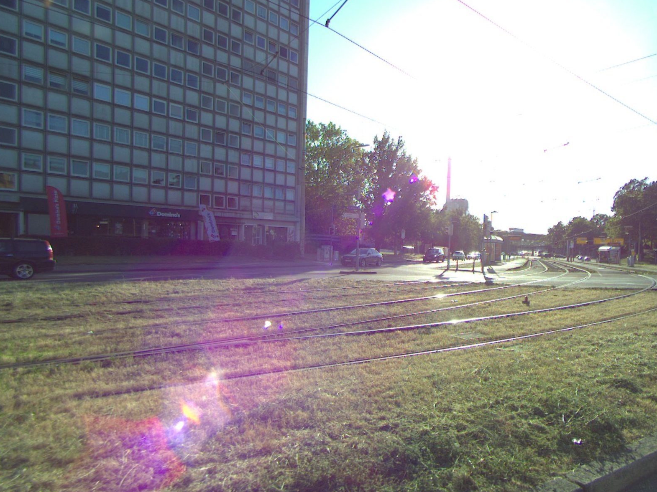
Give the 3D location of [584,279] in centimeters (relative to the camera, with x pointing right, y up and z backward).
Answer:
(1222, -154, -1925)

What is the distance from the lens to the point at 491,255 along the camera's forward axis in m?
43.7

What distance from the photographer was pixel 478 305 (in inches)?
391

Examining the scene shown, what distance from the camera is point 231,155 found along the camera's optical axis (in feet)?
134

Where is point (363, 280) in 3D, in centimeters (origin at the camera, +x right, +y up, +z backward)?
(130, -126, -1528)

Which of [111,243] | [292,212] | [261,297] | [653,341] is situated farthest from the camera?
[292,212]

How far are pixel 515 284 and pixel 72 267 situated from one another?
19.6 meters

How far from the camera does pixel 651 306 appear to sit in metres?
10.8

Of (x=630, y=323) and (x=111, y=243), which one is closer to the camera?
(x=630, y=323)

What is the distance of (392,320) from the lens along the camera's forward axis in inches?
311

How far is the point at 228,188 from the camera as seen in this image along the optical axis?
40775 mm

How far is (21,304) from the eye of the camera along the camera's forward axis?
27.0ft

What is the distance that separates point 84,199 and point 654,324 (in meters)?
35.1

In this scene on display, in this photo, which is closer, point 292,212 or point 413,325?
point 413,325

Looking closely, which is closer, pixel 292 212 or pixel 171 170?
pixel 171 170

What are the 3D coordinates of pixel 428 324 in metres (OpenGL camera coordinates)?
(1.88, -1.42, -7.67)

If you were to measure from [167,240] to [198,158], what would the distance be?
1231 cm

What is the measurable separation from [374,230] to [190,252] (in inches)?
1234

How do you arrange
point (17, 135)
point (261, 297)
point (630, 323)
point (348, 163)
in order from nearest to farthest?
point (630, 323), point (261, 297), point (17, 135), point (348, 163)

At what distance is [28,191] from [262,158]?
20255mm

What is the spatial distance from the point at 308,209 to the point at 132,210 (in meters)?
27.4

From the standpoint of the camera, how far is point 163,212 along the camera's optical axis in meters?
36.1

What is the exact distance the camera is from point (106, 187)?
109 feet
